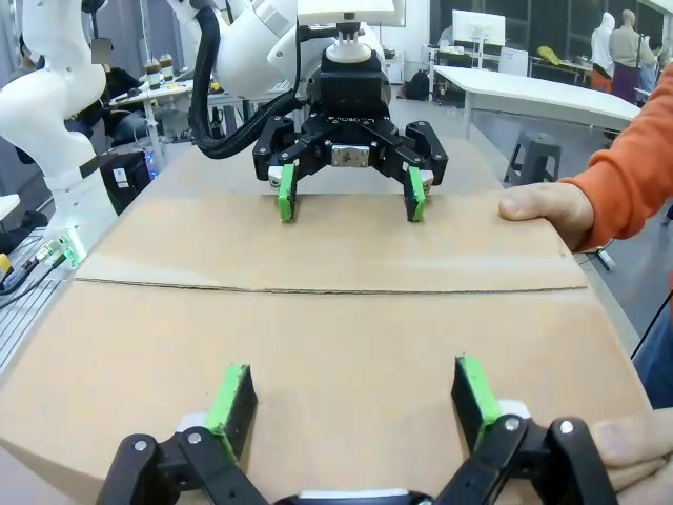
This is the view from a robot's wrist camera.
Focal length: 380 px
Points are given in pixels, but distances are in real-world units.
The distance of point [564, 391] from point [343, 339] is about 10.0cm.
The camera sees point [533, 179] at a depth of 222.8cm.
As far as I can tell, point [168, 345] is 16.5cm from the camera.
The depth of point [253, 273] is 21.1cm.
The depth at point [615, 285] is 156.0cm.
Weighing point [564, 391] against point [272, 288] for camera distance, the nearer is point [564, 391].
